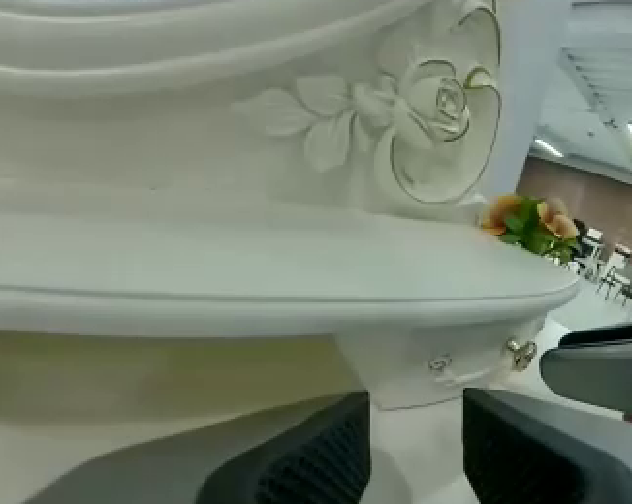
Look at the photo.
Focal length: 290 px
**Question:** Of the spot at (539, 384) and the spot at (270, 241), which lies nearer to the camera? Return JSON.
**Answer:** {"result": "spot at (270, 241)"}

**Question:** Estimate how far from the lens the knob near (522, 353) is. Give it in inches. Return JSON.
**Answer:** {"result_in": 6.1}

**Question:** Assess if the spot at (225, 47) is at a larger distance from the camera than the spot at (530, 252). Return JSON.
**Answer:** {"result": false}

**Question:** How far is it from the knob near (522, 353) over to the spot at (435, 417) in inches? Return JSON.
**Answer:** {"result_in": 2.9}

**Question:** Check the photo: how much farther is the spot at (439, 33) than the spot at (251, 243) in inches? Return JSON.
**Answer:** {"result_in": 1.6}

